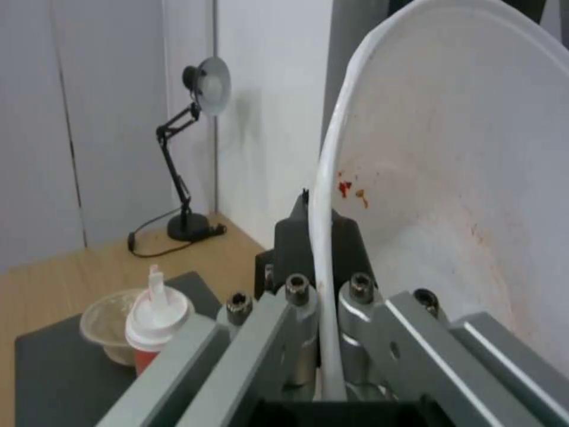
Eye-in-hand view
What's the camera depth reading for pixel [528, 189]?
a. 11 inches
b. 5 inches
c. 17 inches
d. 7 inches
d
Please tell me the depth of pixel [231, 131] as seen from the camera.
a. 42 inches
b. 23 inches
a
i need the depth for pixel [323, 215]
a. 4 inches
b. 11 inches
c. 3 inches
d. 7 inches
a
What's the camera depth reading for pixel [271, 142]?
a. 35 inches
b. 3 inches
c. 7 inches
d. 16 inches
a
